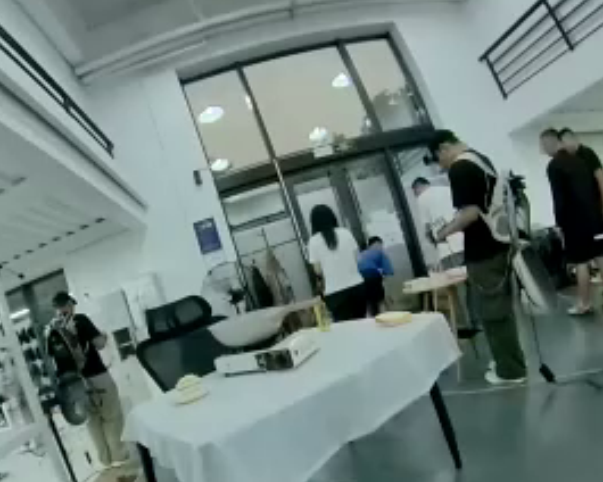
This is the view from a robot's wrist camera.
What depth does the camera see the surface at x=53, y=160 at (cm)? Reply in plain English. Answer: The depth of the surface at x=53, y=160 is 210.5cm.
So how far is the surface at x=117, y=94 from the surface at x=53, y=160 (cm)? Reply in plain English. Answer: The distance from the surface at x=117, y=94 to the surface at x=53, y=160 is 315.1cm.
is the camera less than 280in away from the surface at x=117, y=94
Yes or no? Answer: yes
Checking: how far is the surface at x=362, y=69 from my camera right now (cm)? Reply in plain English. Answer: Seen from the camera, the surface at x=362, y=69 lies at a depth of 576.3cm.
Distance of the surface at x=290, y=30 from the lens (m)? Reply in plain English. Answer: Measured from the camera, the surface at x=290, y=30 is 5.189m away.
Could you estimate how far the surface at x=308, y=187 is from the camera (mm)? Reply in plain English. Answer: Seen from the camera, the surface at x=308, y=187 lies at a depth of 5216mm.
